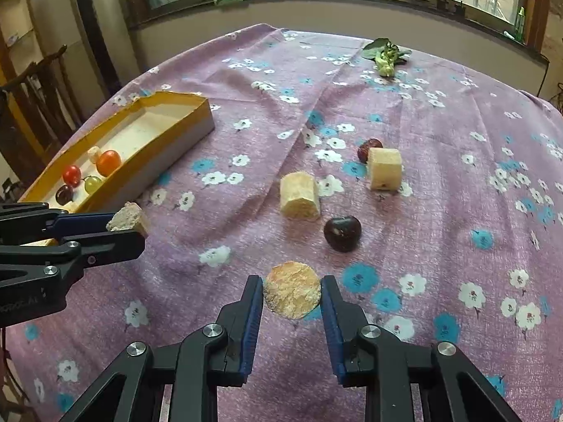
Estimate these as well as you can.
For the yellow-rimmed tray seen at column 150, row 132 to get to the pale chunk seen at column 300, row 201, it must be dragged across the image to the right.
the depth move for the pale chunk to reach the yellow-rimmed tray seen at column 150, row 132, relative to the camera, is farther
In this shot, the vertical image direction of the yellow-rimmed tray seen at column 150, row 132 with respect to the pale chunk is up.
